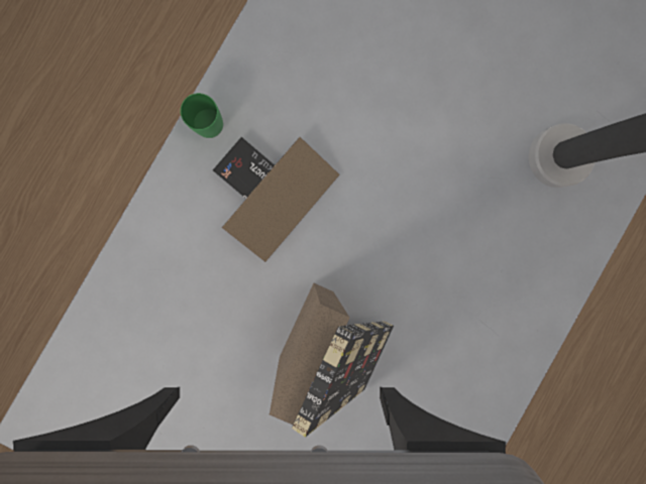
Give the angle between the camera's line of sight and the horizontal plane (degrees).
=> 87
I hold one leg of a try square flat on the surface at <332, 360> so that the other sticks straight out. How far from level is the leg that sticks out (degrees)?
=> 67
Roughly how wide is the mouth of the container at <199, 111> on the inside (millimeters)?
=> 45
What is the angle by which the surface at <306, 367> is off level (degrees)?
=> 0
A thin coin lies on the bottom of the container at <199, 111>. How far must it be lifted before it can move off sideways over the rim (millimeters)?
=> 53
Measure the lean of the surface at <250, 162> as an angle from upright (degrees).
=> 90
